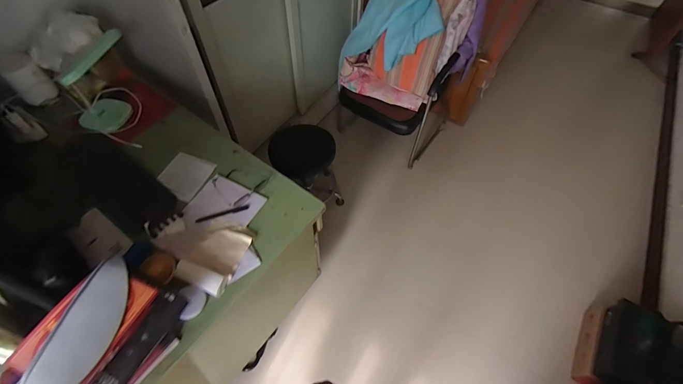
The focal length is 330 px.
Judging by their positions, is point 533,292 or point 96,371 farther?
point 533,292

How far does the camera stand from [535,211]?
5.957 ft

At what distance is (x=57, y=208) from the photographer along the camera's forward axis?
3.470ft

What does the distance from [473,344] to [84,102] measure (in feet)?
5.688

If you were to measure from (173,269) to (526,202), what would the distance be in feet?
5.930

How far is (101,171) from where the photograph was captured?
1161 mm

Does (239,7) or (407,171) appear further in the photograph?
(407,171)

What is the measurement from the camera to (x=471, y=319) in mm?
1435

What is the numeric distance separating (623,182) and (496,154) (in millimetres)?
769

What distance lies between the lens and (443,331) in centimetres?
141.5

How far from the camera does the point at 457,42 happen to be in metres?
1.538

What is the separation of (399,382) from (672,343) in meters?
0.989

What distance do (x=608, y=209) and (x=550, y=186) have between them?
304mm

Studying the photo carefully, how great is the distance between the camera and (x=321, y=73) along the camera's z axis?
1.922 metres

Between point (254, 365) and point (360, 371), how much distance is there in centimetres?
43.9

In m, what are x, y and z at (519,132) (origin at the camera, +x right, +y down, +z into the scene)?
(1.259, -0.423, 2.307)

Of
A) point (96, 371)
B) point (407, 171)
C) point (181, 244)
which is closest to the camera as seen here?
point (96, 371)

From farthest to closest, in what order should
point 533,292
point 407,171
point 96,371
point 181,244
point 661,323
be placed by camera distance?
point 407,171
point 533,292
point 661,323
point 181,244
point 96,371

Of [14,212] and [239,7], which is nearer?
[14,212]

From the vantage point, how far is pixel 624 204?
184.4cm

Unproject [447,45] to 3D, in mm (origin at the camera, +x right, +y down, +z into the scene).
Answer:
(489, -679, 1507)

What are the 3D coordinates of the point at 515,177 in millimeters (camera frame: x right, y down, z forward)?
(1061, -90, 1984)

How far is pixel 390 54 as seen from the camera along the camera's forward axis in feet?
5.037
